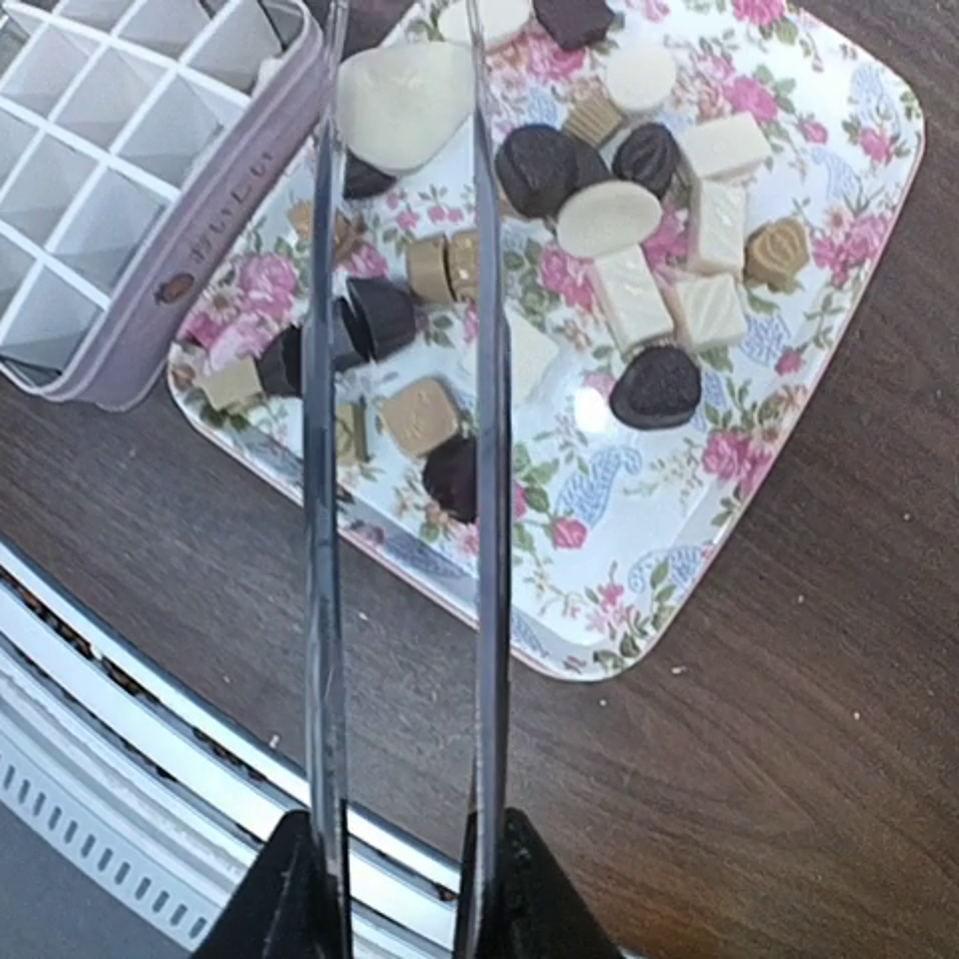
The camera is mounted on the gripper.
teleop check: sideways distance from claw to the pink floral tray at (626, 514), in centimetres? Maybe 8.3 cm to the right.
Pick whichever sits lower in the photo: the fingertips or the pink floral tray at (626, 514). The fingertips are lower in the photo.
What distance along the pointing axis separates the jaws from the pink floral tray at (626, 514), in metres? Roughly 0.151 m.
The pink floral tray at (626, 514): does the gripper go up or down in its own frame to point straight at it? Move down.
